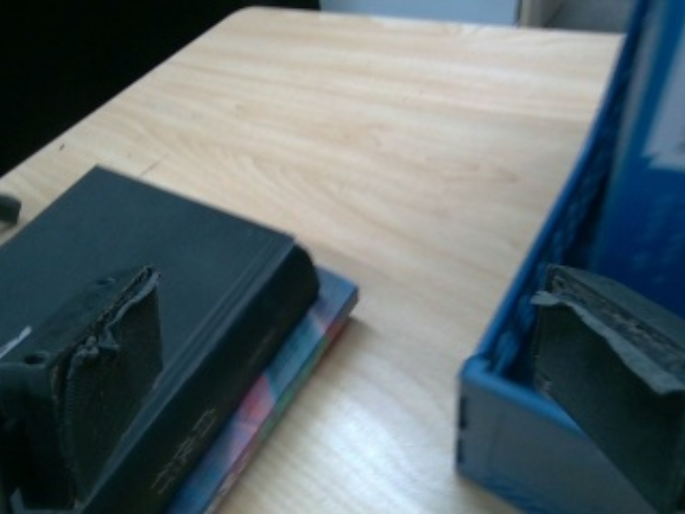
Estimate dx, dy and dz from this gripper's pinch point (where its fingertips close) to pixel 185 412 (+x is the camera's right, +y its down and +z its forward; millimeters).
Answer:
(-58, 51, 54)

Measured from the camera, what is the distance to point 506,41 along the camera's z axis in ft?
1.334

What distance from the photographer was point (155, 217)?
0.222 meters

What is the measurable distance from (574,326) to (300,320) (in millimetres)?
149

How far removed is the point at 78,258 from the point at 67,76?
4.619 feet

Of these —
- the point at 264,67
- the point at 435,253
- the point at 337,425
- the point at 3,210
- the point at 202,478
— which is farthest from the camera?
the point at 264,67

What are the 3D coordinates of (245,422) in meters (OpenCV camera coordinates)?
(-0.041, 0.069, 0.192)

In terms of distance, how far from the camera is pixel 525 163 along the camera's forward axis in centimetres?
30.6

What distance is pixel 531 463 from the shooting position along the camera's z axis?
5.64 inches

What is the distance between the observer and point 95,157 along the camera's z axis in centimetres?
40.7

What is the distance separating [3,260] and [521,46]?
1.331 ft

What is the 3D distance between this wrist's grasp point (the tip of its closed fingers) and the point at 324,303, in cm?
11.2

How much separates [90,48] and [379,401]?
1.533 metres

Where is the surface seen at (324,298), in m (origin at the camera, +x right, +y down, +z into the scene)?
(-0.009, 0.020, 0.225)

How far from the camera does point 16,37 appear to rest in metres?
1.153

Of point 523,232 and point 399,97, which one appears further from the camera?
point 399,97

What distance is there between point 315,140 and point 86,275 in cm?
20.9

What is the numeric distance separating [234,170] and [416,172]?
5.49 inches

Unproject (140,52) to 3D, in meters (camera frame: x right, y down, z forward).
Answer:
(-0.670, -0.678, 1.484)

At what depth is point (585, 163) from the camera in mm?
176

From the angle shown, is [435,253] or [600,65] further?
[600,65]

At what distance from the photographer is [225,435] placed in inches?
7.41

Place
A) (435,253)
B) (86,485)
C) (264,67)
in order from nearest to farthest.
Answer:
(86,485) → (435,253) → (264,67)

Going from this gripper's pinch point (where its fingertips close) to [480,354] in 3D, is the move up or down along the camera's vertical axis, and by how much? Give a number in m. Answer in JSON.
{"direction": "down", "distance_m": 0.020}

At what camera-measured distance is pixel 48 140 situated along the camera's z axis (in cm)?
135.3

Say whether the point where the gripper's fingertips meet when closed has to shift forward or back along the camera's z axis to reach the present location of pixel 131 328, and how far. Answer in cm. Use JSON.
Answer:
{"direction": "back", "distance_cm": 3.7}

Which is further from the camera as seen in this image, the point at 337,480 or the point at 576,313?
the point at 337,480
